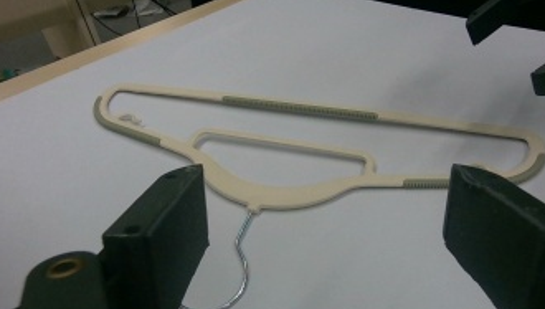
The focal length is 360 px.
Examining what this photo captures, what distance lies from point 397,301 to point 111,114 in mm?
305

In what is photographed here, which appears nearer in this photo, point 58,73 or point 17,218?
point 17,218

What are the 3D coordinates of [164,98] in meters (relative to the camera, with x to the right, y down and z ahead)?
(-0.110, -0.058, 0.377)

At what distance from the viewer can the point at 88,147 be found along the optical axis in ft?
1.05

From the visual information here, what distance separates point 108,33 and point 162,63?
6.093 ft

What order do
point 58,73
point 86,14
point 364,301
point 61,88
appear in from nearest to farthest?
point 364,301 < point 61,88 < point 58,73 < point 86,14

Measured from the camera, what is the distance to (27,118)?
1.202 ft

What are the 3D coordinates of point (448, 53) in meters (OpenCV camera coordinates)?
(0.212, -0.121, 0.417)

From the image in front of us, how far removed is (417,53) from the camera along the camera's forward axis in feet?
1.38

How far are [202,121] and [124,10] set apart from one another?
2292 mm

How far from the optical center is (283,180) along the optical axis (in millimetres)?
273

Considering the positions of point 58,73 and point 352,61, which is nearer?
point 352,61

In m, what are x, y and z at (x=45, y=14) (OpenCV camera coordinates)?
(-0.886, -0.550, 1.462)

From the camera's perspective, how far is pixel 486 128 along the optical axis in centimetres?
29.9

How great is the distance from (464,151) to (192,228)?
265mm

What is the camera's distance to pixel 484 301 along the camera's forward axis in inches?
7.52

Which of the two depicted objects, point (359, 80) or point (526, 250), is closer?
point (526, 250)

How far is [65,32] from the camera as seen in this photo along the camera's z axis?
1689mm

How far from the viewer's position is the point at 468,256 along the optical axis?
0.283 ft

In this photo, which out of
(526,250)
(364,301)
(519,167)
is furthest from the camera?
(519,167)

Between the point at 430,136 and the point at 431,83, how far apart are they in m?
0.09

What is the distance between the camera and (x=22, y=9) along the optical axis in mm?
1408

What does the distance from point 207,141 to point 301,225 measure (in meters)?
0.12
